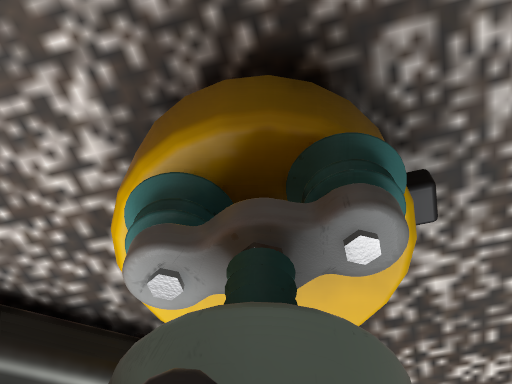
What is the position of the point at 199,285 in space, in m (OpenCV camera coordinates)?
(-0.014, 0.023, 0.117)

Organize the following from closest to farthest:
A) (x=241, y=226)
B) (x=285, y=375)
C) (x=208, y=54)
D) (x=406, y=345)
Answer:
(x=285, y=375)
(x=241, y=226)
(x=208, y=54)
(x=406, y=345)

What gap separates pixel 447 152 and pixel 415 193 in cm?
3.4

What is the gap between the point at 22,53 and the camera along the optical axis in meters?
0.150

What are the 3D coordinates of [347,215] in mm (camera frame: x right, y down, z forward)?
(20, 5, 105)

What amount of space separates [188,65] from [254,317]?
0.106 m

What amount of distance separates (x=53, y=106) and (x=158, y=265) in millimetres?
79

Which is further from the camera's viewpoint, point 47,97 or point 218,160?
point 47,97

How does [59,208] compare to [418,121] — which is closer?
[418,121]

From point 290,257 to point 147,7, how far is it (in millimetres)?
87

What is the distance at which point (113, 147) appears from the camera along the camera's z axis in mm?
168

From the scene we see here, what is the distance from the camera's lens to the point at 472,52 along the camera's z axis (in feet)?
0.486

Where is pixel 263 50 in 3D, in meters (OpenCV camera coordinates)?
(0.002, -0.045, 0.148)

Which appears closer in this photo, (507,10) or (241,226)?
(241,226)

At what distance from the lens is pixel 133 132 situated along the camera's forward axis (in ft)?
0.540

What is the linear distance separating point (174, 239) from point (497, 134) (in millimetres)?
119

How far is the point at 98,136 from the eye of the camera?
166 millimetres

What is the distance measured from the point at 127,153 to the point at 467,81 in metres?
0.118

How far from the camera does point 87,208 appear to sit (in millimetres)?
183

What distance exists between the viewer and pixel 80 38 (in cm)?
14.7

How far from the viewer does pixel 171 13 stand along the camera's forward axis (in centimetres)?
14.3

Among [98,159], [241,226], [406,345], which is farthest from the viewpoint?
[406,345]

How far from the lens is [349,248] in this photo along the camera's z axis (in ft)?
0.352
